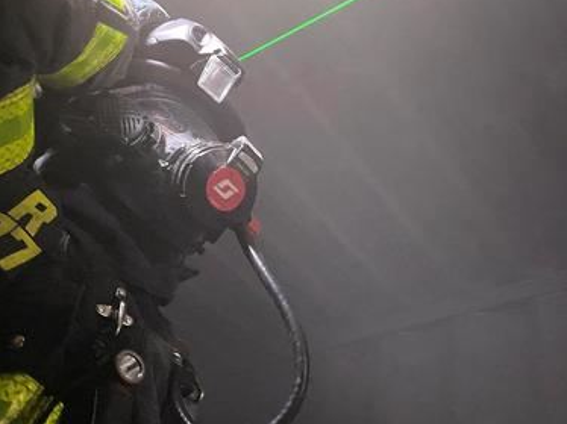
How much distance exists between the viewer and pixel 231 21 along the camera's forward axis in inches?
87.6

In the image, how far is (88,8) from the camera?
41.0 inches

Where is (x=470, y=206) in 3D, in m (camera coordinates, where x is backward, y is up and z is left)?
(-2.71, 0.02, -0.69)

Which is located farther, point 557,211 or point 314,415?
point 314,415

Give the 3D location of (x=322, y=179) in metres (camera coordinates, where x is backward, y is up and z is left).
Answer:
(-2.71, 0.12, -0.14)

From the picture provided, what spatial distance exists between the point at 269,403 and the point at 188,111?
219 centimetres

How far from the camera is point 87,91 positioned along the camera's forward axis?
1.25 m

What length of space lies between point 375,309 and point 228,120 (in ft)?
6.08

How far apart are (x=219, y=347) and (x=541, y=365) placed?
58.6 inches

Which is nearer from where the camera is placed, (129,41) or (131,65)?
(129,41)

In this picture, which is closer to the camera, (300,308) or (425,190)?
(425,190)

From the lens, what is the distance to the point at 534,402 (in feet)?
8.57

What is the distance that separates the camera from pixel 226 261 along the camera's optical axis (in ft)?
10.1

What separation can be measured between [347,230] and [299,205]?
23 centimetres

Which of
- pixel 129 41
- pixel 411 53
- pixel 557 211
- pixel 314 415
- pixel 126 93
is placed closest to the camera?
pixel 129 41

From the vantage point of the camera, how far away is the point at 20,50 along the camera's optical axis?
37.5 inches

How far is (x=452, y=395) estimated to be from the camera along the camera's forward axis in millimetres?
2870

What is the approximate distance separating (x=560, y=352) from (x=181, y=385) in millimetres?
1828

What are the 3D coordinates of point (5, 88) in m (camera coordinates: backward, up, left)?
(-0.96, 0.15, 0.34)

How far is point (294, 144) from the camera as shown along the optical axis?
2.59 metres

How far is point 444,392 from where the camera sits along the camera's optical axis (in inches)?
114

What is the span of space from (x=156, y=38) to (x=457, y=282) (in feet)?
6.28

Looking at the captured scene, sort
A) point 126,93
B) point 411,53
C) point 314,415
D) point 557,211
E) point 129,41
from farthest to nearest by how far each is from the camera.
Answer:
1. point 314,415
2. point 557,211
3. point 411,53
4. point 126,93
5. point 129,41
